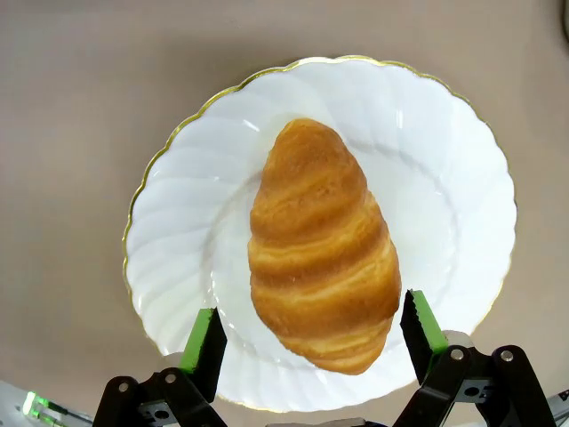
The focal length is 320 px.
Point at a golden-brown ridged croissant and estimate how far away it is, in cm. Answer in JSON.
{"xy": [320, 245], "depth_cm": 12.1}
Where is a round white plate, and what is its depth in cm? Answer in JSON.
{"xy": [169, 221], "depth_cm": 14.2}
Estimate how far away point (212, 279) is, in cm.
16.5
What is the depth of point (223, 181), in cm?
13.9
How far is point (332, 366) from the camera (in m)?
0.156
